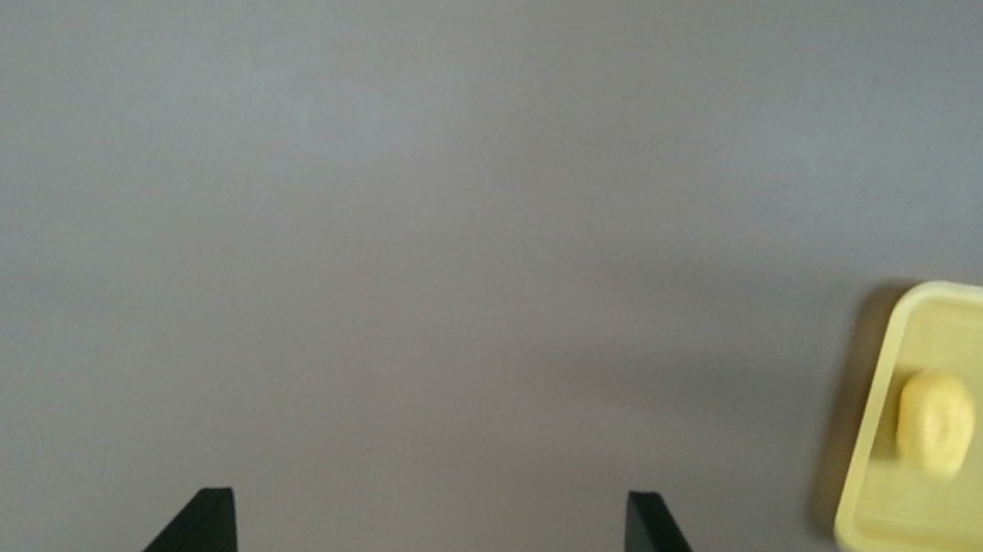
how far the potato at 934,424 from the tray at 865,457 6.3 centimetres
